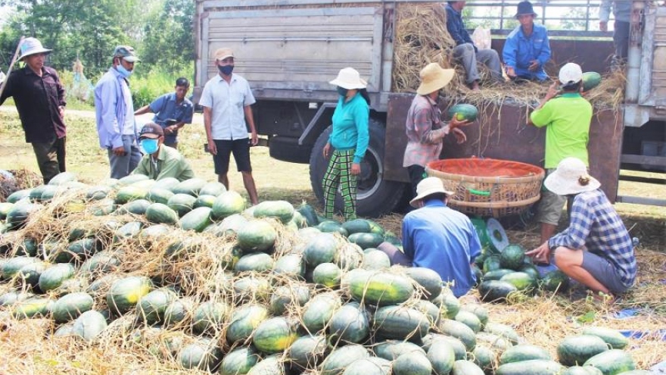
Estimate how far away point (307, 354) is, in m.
3.93
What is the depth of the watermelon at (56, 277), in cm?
514.1
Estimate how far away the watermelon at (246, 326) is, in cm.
425.0
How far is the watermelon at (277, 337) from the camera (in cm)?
406.2
